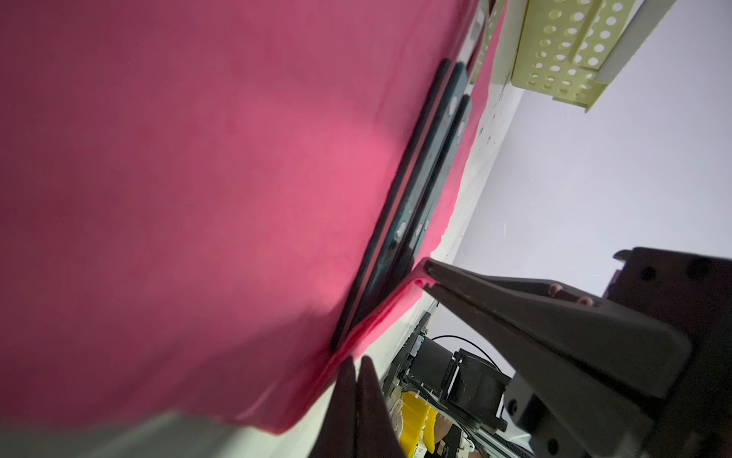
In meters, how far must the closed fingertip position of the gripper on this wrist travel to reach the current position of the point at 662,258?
0.14

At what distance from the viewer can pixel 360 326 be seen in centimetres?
10.7

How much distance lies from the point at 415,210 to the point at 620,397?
88mm

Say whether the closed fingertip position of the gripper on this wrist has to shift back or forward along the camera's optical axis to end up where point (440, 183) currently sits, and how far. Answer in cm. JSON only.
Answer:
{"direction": "forward", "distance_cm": 2.7}

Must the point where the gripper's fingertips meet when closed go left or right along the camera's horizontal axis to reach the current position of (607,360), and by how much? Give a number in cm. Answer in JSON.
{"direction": "right", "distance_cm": 8.2}

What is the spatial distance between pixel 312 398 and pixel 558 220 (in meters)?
0.68

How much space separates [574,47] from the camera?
218 millimetres

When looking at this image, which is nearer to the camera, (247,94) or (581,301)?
(247,94)

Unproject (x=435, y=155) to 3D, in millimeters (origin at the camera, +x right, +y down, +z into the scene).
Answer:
(30, -25, 100)

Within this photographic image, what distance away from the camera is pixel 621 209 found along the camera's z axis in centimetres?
53.4

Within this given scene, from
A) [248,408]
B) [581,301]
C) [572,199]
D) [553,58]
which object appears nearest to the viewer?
[248,408]

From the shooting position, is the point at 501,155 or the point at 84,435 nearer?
the point at 84,435

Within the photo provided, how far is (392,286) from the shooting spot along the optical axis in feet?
0.41

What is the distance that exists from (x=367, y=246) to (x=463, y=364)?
0.37 metres

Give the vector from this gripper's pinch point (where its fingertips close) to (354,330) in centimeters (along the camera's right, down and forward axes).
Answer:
(-0.1, -1.0, 1.3)

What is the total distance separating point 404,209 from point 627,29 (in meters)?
0.23

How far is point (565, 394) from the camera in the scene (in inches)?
3.43

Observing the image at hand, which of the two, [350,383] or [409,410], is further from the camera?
[409,410]

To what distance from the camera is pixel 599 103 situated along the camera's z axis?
54.5cm

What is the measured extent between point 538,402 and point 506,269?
1.906ft

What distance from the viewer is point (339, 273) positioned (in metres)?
0.09

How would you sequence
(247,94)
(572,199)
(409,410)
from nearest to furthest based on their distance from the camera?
(247,94) < (572,199) < (409,410)

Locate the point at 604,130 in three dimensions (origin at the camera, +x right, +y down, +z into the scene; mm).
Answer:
(519, -188, 542)

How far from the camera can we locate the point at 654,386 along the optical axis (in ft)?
0.26

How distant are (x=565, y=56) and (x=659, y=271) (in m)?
0.21

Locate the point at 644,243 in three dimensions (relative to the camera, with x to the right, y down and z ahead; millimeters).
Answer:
(579, 34, 521)

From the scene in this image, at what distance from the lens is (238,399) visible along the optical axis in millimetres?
67
